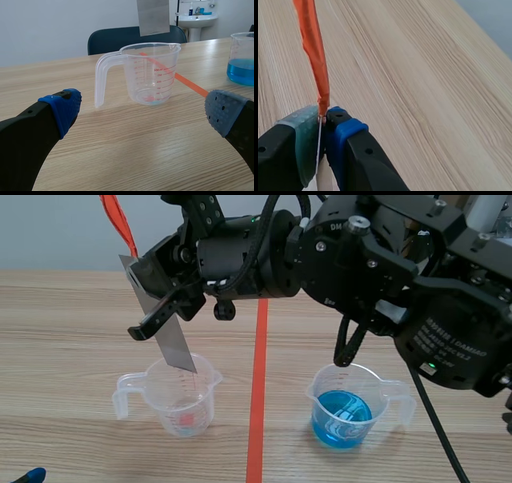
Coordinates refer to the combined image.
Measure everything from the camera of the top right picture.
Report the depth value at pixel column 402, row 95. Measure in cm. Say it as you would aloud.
forty-three centimetres
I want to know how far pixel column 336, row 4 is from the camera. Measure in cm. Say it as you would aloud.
fifty-four centimetres
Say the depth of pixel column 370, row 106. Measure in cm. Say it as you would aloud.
forty-one centimetres
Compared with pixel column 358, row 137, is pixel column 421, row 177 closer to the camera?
nope
